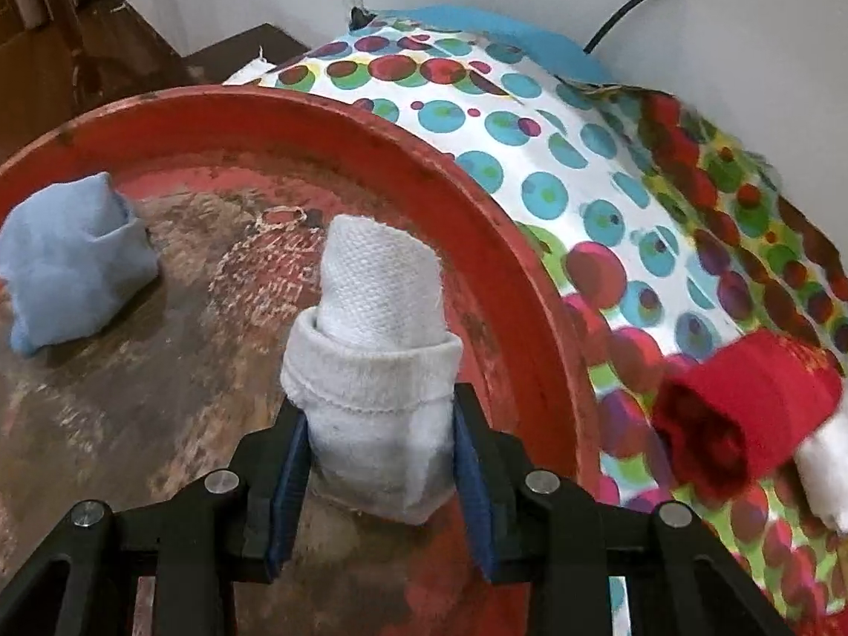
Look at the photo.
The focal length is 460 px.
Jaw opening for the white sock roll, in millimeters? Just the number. 41
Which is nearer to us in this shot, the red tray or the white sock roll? white sock roll
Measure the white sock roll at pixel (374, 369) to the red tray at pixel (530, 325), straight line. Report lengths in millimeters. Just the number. 81
